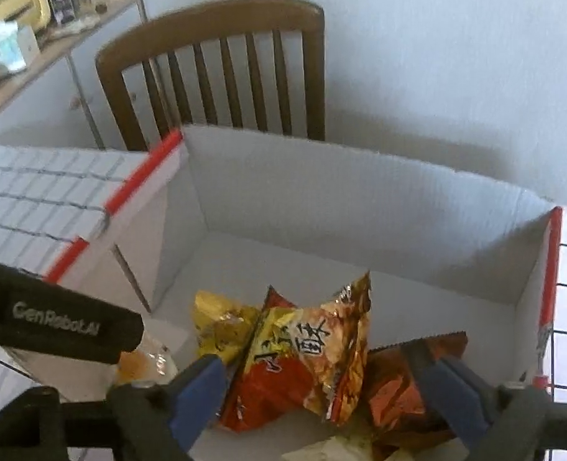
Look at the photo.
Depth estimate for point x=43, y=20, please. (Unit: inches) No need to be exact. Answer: 36
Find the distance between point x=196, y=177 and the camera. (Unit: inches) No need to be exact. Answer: 15
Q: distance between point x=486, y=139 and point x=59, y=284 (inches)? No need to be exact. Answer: 42
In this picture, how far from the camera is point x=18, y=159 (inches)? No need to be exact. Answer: 23
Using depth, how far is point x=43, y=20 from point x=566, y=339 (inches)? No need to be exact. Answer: 46
